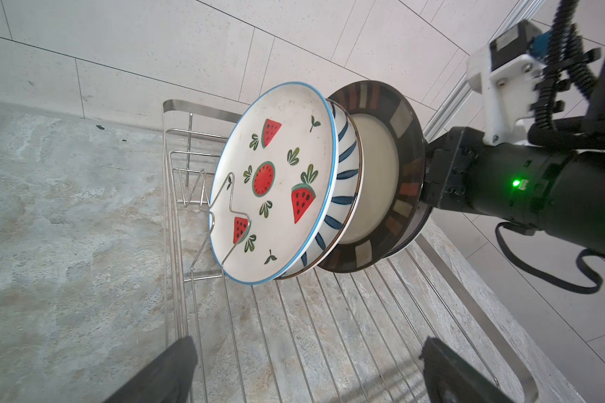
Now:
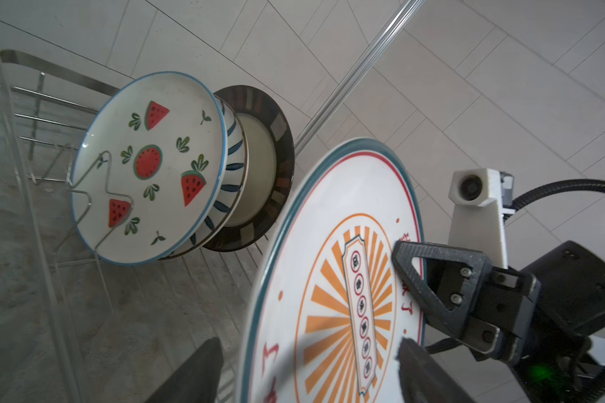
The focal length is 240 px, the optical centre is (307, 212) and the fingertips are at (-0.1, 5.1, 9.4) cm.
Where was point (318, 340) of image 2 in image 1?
out of view
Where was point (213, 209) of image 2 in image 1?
[323, 224]
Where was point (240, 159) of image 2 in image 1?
[353, 166]
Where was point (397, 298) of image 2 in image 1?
out of view
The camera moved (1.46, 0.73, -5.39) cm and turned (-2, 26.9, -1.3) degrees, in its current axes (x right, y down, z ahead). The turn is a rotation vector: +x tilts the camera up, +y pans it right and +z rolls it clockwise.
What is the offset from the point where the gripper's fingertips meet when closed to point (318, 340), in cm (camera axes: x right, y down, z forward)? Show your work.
In image 1: out of view, so can't triangulate
Depth by eye: about 10.8 cm
Right of the camera: about 0.5 cm
Down from the camera: about 5.4 cm
Offset = (right, down, depth) - fingertips = (0.5, 5.4, 10.8) - (-0.1, 5.1, 9.4) = (0.6, 0.3, 1.4) cm
If I closed now, would that point be between the fingertips? maybe
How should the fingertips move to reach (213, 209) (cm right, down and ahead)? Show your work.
In image 1: (323, 224)
Lens distortion: small
Without the rotation = (323, 224) rotated by (2, -26.9, 1.3) degrees = (205, 215)
Shift in x = 205 - 213 = -8 px, too small to triangulate
Depth by eye: about 26.2 cm
Right of the camera = (x - centre x) * depth / focal length = (213 - 307) * 26.2 / 240 = -10.3 cm
Down from the camera = (y - centre y) * depth / focal length = (209 - 212) * 26.2 / 240 = -0.3 cm
Offset = (right, down, depth) - fingertips = (-10.3, -0.3, 26.2) - (-0.1, 5.1, 9.4) = (-10.2, -5.4, 16.8) cm
If I closed now, would that point be between the fingertips? no
